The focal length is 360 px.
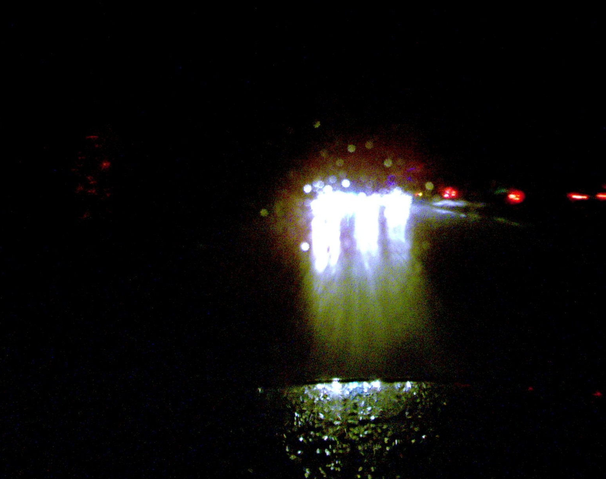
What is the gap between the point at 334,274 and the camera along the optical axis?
779cm

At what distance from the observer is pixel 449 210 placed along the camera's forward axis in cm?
2796

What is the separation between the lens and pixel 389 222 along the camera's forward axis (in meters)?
20.9

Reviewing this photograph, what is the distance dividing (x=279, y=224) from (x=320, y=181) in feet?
142

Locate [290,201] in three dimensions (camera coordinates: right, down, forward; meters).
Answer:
(-1.69, -5.35, 51.67)

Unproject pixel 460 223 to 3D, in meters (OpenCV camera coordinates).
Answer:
(8.12, -0.75, 17.57)

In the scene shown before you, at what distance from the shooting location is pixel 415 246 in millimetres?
11108

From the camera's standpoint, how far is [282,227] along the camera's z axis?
69.0 feet

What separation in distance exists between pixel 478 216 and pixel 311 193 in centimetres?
5051

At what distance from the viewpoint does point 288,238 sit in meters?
15.5

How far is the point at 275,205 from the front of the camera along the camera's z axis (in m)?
39.4

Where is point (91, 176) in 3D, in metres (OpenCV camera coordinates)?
(-9.28, -2.87, 17.63)

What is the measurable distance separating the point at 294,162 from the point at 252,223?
65.9 ft

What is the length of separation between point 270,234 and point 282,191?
2958 centimetres

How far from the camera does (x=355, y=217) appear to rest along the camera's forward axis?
89.4ft

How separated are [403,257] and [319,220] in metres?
16.4

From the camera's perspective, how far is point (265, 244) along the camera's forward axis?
1391cm
